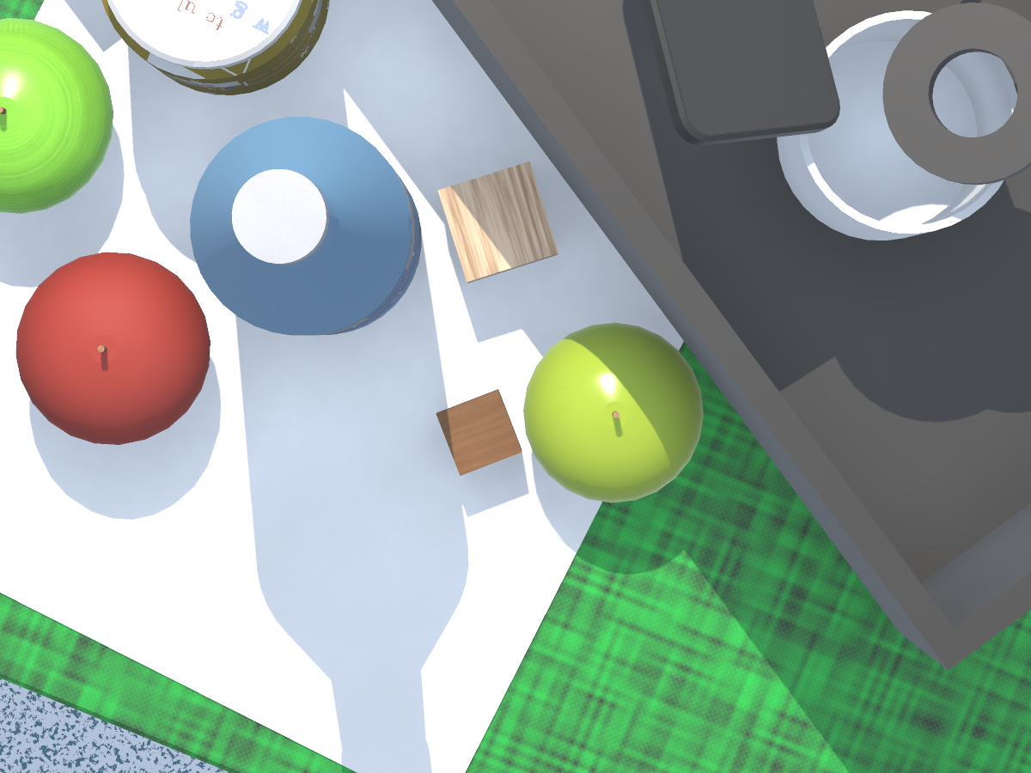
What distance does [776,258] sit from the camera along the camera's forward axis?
1503mm

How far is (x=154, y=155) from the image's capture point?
4.939 ft

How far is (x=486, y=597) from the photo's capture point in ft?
4.95

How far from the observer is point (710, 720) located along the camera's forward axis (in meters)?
1.51

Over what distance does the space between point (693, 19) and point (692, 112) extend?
36mm

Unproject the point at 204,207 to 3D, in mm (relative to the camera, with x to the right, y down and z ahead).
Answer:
(-107, -62, 1308)

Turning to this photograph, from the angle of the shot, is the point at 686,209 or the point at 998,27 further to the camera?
the point at 686,209

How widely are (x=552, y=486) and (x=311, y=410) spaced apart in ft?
0.33

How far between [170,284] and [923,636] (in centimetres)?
32.5

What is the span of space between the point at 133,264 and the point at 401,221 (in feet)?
0.58

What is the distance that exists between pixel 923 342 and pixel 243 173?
33.7 centimetres

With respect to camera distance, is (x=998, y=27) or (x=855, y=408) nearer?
(x=998, y=27)

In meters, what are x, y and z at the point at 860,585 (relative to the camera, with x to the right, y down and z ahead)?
(0.137, 0.079, 1.509)

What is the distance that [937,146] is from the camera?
4.507 ft

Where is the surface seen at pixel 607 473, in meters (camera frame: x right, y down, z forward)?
(0.035, 0.033, 1.450)

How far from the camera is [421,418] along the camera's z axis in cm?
150.7

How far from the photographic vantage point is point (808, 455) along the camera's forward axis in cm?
133.7

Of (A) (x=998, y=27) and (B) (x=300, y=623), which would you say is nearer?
(A) (x=998, y=27)

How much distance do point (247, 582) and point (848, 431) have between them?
9.64 inches

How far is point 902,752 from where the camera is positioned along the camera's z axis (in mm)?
1510

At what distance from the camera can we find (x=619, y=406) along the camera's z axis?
4.733ft
